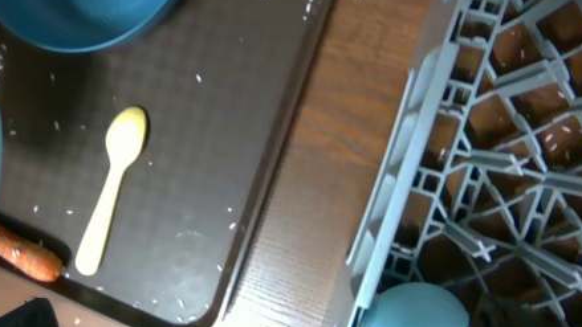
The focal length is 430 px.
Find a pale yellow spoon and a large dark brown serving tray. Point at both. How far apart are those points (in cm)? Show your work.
Pale yellow spoon: pixel (129, 127), depth ≈ 37.4 cm
Large dark brown serving tray: pixel (211, 72), depth ≈ 36.1 cm
Gap in the image plane ≈ 8.6 cm
Depth gap = 37.4 - 36.1 = 1.3 cm
Distance = sqrt(gap in the image plane^2 + depth gap^2) = sqrt(8.6^2 + 1.3^2) = 8.7 cm
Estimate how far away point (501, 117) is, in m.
0.312
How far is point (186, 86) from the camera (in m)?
0.367
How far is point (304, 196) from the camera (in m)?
0.356
